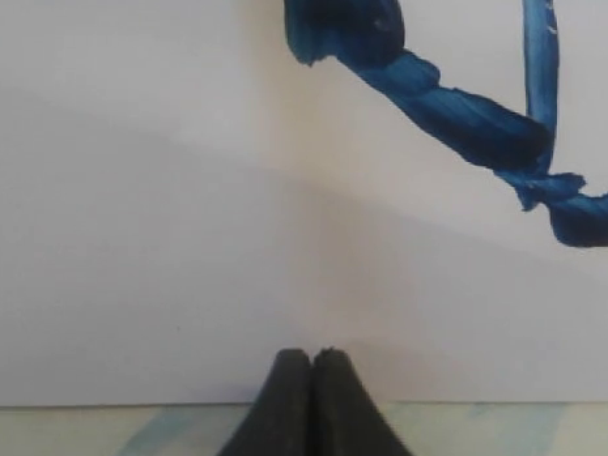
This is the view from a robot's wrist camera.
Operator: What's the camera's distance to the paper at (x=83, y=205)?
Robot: About 131 mm
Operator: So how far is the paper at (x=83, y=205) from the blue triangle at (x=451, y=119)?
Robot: About 83 mm
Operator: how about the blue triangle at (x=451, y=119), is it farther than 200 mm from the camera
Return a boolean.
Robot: False
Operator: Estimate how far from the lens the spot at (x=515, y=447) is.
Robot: About 134 mm
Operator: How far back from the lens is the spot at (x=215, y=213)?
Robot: About 134 mm
